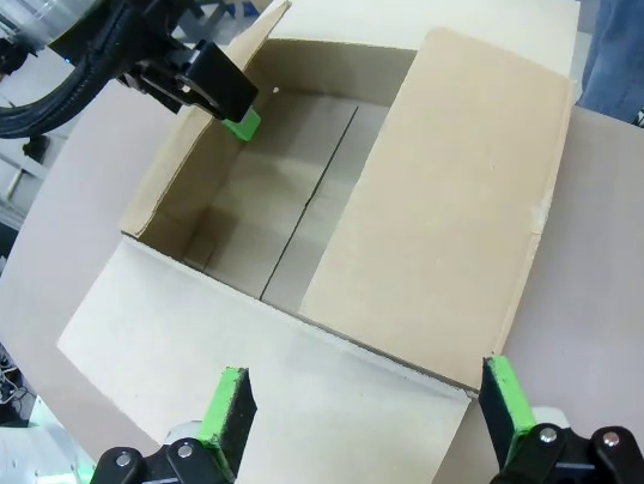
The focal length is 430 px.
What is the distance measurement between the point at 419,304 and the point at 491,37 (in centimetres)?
24.8

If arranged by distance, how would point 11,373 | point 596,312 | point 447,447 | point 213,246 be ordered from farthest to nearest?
point 11,373 > point 213,246 > point 596,312 > point 447,447

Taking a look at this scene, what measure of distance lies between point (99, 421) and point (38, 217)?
1.283 feet

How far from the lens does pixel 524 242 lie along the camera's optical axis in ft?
0.832

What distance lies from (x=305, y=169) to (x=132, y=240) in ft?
0.641

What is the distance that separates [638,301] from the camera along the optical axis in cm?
30.0

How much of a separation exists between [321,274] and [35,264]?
1.919 feet

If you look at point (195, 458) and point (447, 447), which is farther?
point (447, 447)

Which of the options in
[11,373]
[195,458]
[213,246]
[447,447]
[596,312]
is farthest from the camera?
[11,373]

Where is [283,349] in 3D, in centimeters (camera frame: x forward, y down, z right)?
(29.3, 7.4, -2.7)

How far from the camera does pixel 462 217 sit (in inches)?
10.36

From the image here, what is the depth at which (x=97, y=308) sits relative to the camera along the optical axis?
1.192 feet

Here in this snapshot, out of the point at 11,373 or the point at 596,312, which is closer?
the point at 596,312

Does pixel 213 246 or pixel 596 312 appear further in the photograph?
pixel 213 246

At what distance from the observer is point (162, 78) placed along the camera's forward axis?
266 mm

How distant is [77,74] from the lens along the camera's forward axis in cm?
20.3

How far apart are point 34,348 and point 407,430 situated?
0.578 metres

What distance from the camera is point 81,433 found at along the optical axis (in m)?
0.462

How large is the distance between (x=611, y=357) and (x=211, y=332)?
1.066 ft

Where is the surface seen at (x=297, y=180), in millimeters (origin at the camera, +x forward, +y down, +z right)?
(462, -66, -27)

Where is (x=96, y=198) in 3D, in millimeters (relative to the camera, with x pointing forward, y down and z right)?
(593, -66, -341)

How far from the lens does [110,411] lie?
0.457 m

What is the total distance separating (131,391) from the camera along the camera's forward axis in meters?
0.307
